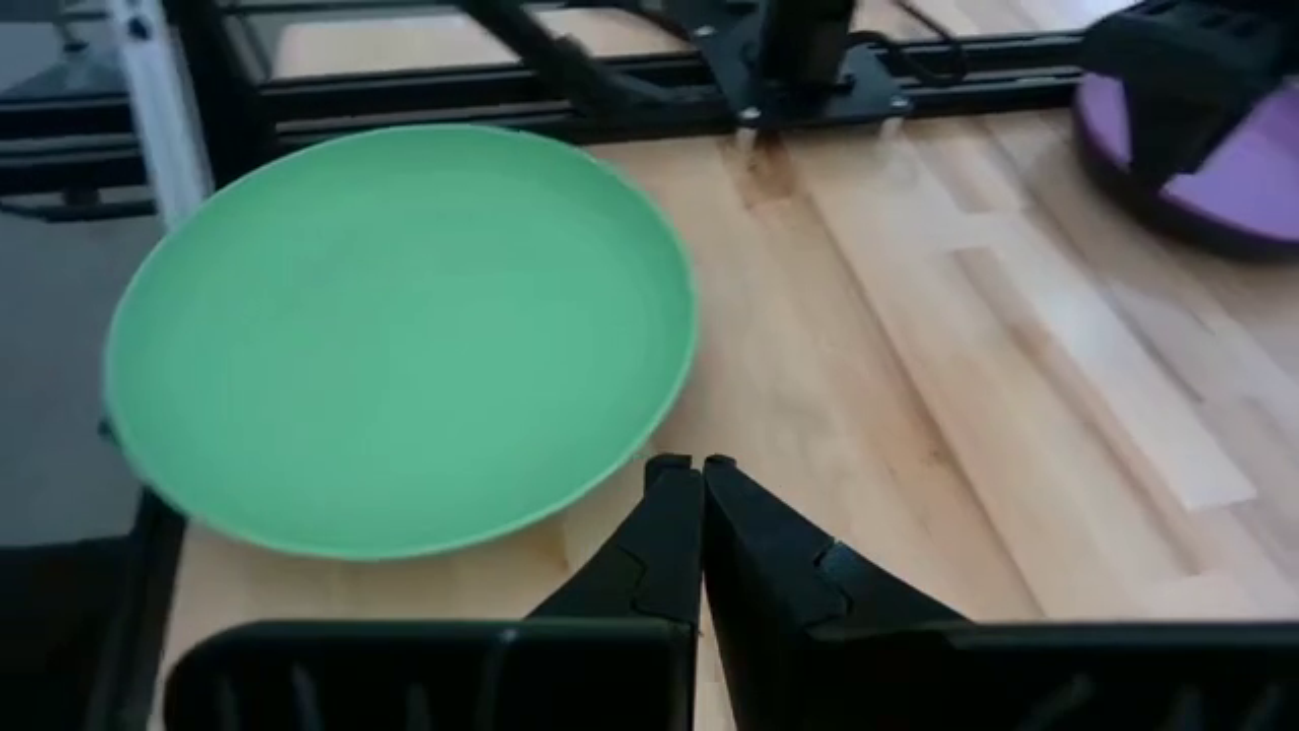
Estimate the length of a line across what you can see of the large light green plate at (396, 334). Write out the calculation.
True size ≈ 24.9 cm
Edge pixels: (106, 343), (697, 343)
Apparent size = 697 − 106 = 591 px
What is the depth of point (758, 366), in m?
0.34
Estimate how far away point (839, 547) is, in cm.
7.4
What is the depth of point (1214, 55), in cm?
24.2
